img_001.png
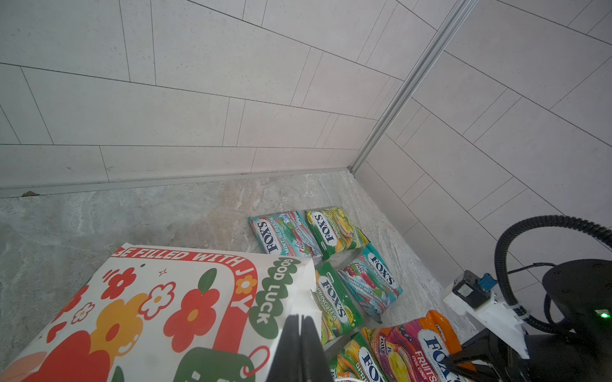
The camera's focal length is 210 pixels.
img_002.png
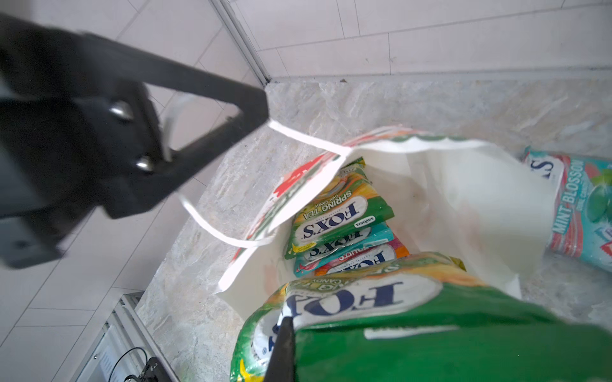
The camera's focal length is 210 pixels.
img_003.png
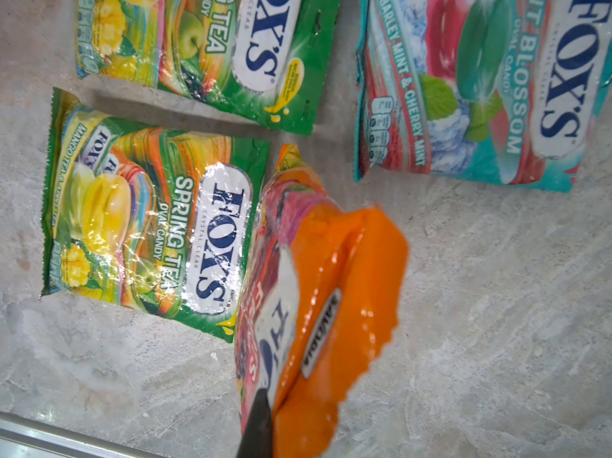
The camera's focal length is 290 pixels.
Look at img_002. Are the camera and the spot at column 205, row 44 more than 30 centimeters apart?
Yes.
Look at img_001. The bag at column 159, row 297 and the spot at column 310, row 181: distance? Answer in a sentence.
The straight-line distance between the bag at column 159, row 297 and the spot at column 310, row 181 is 60 centimeters.
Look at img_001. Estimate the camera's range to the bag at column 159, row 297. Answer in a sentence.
The depth at the bag at column 159, row 297 is 14 centimeters.
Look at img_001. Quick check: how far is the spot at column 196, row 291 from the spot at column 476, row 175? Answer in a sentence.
The spot at column 476, row 175 lies at a distance from the spot at column 196, row 291 of about 75 centimeters.
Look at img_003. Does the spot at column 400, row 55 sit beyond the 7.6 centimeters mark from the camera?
Yes.
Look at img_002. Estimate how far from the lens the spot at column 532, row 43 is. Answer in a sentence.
Looking through the camera, the spot at column 532, row 43 is about 34 centimeters away.
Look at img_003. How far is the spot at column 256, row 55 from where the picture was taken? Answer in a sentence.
The z-distance from the camera to the spot at column 256, row 55 is 18 centimeters.
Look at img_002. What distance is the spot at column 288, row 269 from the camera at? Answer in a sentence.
The z-distance from the camera to the spot at column 288, row 269 is 29 centimeters.
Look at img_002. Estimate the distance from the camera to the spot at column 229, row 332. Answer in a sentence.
The depth at the spot at column 229, row 332 is 41 centimeters.
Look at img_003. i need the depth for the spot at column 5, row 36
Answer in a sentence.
From the lens, the spot at column 5, row 36 is about 19 centimeters away.
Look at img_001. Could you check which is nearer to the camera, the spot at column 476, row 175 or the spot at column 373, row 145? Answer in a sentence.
Between the spot at column 476, row 175 and the spot at column 373, row 145, the one that comes first in depth is the spot at column 476, row 175.
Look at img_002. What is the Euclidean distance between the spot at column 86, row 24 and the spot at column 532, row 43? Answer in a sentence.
The real-world distance between the spot at column 86, row 24 and the spot at column 532, row 43 is approximately 78 centimeters.
